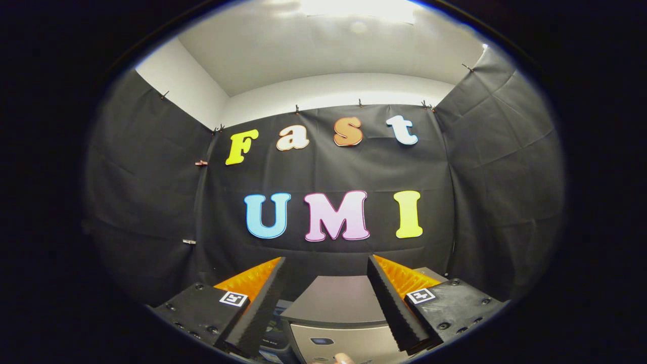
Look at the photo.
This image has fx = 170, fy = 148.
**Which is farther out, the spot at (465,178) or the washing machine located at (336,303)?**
the spot at (465,178)

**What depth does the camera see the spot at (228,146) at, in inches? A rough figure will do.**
47 in

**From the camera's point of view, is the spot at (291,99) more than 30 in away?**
yes

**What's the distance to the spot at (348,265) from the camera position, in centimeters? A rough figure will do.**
80 cm

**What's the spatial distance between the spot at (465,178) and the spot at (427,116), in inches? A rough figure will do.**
26 in

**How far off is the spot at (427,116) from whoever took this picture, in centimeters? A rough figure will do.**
103 cm

